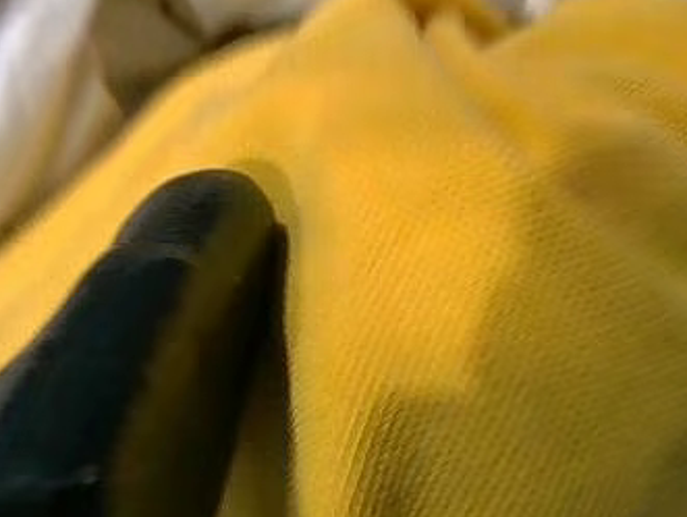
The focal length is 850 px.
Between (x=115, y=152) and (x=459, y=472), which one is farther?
(x=115, y=152)

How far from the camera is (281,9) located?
0.603ft

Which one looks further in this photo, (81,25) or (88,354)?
(81,25)

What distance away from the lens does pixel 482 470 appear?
77 millimetres

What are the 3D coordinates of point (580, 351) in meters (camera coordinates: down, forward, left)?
(0.009, 0.081, -0.023)

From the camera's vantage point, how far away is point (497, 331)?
0.255 ft

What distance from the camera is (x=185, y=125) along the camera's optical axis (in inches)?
5.50

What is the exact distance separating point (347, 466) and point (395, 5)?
72mm

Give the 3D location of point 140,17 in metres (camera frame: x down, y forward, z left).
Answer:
(-0.049, 0.176, 0.041)

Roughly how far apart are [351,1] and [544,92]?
0.138ft

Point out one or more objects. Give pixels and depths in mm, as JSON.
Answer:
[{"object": "yellow garment", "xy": [505, 300], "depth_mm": 79}]

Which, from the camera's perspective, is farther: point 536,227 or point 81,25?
point 81,25

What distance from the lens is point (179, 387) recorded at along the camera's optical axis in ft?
0.233

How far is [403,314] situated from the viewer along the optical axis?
0.262 ft

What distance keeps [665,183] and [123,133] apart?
0.364 feet

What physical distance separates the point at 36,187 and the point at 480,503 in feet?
0.383

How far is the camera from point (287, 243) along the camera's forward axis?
0.093 metres

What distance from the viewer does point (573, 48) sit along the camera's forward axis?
0.117 meters
